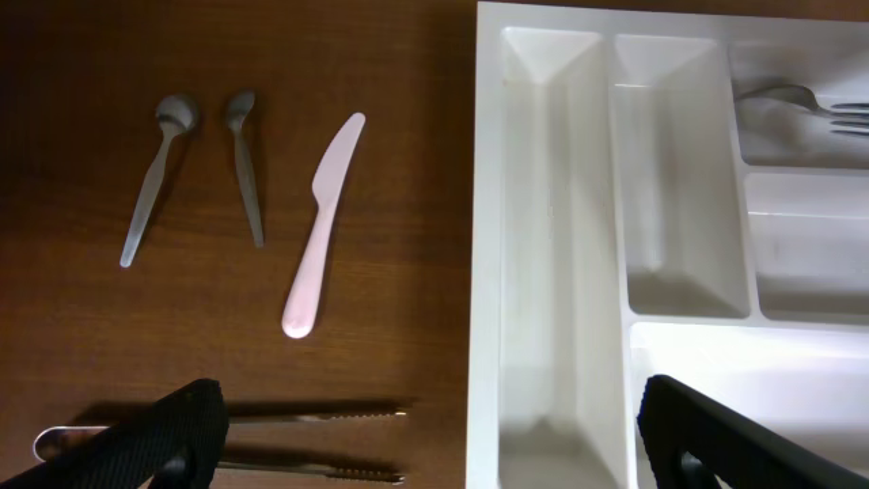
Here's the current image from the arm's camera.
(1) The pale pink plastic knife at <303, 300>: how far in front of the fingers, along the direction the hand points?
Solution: ~0.185 meters
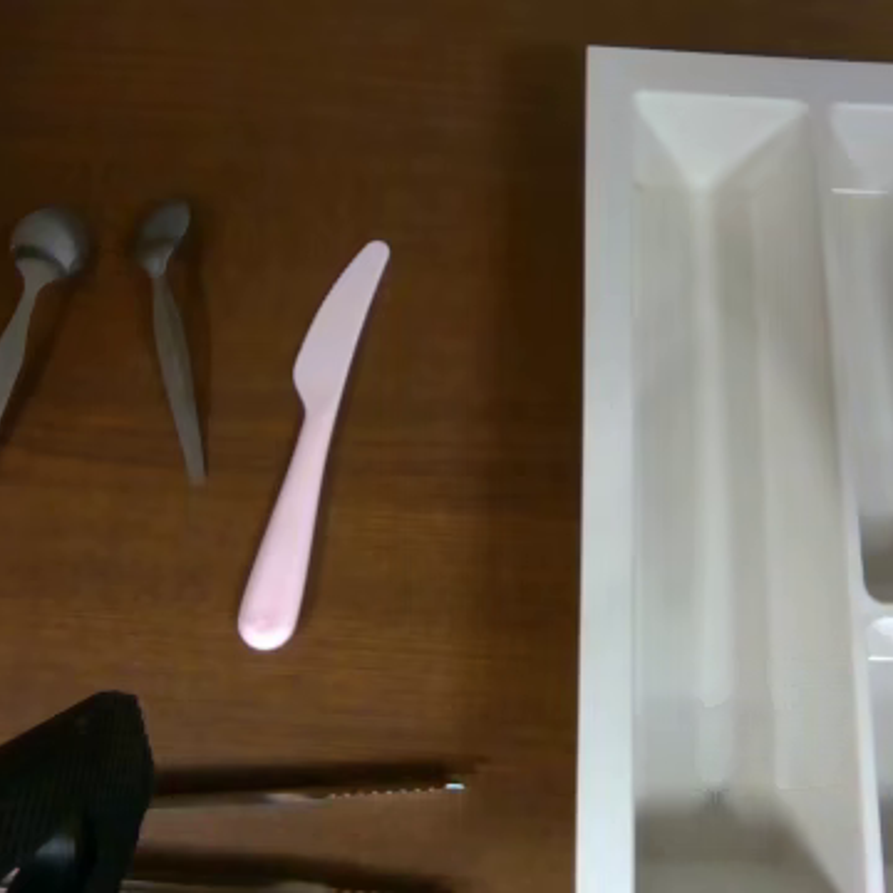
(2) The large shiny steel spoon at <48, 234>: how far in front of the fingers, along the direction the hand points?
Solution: ~0.270 meters
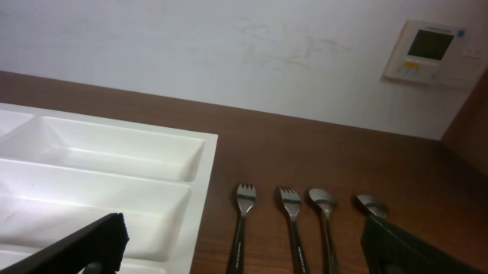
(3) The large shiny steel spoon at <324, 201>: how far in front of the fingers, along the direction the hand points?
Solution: ~0.221 meters
